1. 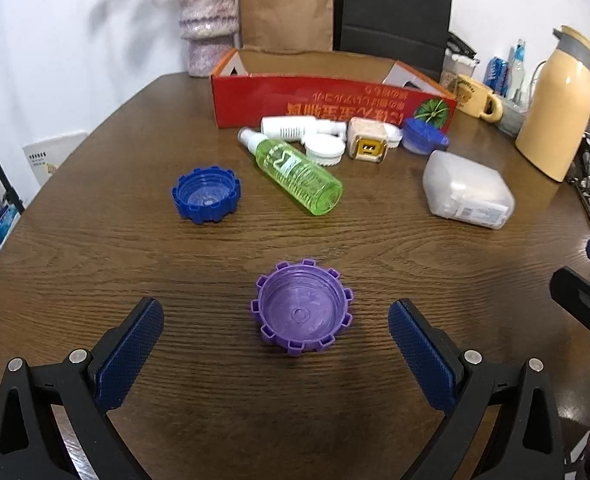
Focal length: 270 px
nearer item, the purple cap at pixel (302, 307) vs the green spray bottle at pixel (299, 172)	purple cap
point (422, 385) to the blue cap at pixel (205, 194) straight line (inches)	7.7
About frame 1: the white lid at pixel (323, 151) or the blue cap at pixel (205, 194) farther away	white lid
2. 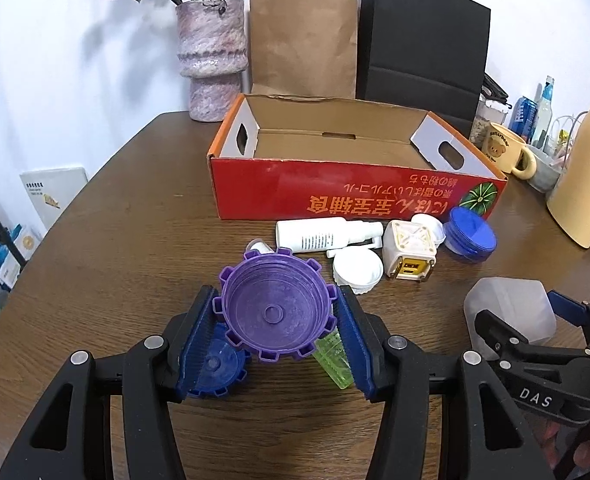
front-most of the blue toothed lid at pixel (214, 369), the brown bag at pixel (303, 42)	blue toothed lid
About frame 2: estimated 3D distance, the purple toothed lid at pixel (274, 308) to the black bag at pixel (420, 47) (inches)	19.4
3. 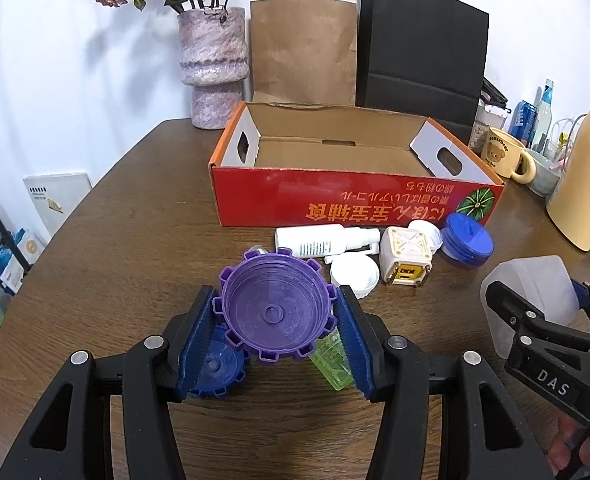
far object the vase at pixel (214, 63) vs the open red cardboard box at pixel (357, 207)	vase
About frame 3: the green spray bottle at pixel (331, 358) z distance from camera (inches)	5.8
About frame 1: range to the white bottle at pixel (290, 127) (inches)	10.4
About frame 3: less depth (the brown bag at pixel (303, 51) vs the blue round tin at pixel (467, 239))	blue round tin
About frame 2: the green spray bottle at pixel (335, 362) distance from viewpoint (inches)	5.6
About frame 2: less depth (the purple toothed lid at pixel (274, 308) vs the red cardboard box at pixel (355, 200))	purple toothed lid
